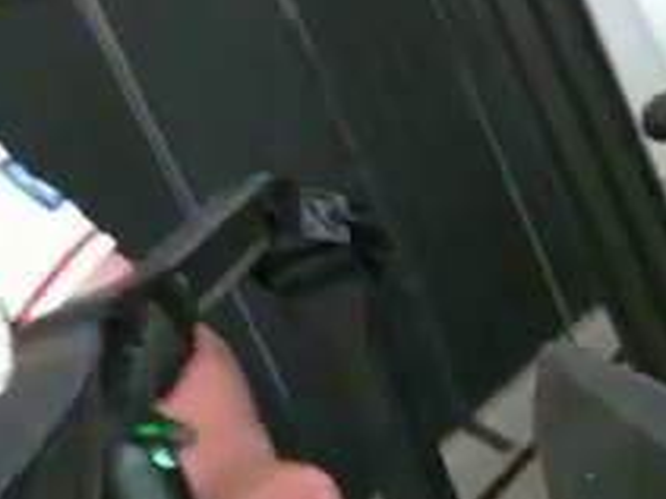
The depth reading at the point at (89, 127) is 8.6 feet.
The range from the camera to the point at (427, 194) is 10.4 feet.
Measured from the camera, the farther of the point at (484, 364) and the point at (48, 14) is the point at (484, 364).
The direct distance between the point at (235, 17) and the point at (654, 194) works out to 8.3 feet.
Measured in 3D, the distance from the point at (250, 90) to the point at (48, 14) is 2.0 feet.
